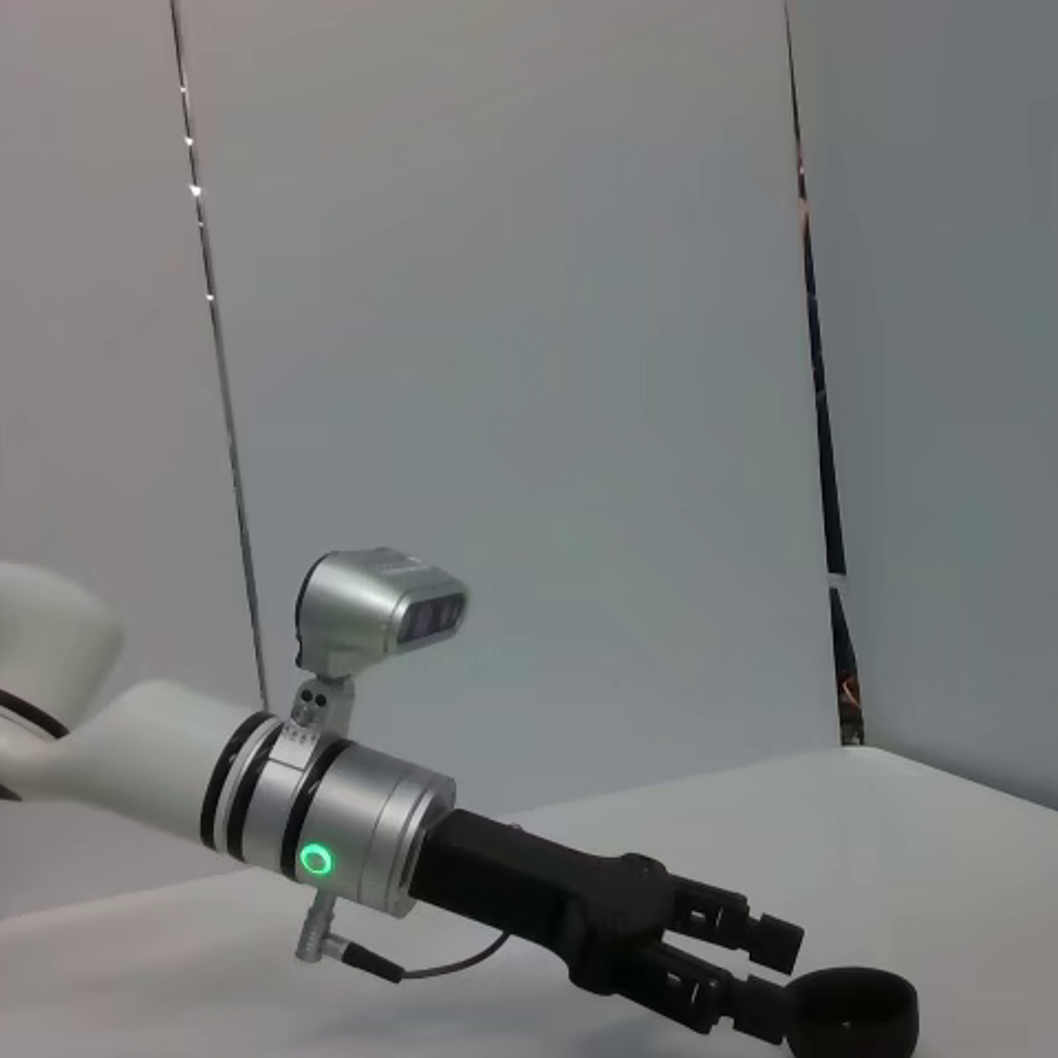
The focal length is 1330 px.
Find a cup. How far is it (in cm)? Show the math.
Position in the image: (849, 1021)
Opposite edges: (787, 1012), (918, 1012)
Apparent span = 918 - 787 = 131 px
Actual span ≈ 4.6 cm
Distance from the camera = focal length · actual span / apparent span = 1330 · 4.6 / 131 = 46.7 cm
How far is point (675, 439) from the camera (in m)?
0.910
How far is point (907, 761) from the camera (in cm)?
92.1
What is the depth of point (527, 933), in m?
0.492
